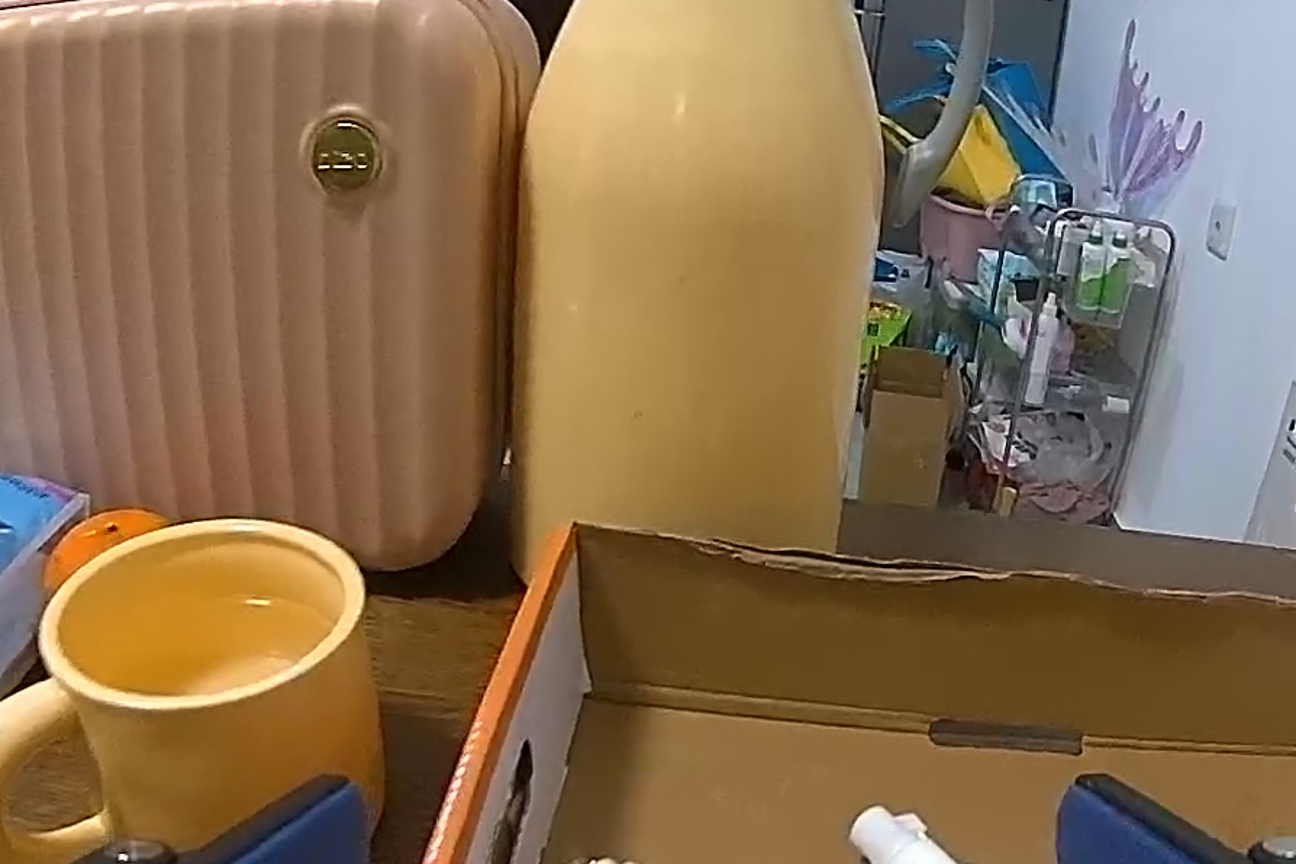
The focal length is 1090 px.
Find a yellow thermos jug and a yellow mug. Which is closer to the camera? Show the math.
Yellow thermos jug: pixel (699, 194), depth ≈ 35.5 cm
Yellow mug: pixel (208, 660), depth ≈ 31.9 cm
Depths: 31.9 < 35.5
Closer to the camera: yellow mug
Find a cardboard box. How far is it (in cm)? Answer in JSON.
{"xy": [699, 712], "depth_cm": 37.9}
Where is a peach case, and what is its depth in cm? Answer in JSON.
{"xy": [110, 286], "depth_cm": 36.0}
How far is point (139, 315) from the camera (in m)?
0.36
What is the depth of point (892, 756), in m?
0.37
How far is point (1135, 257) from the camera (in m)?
1.83
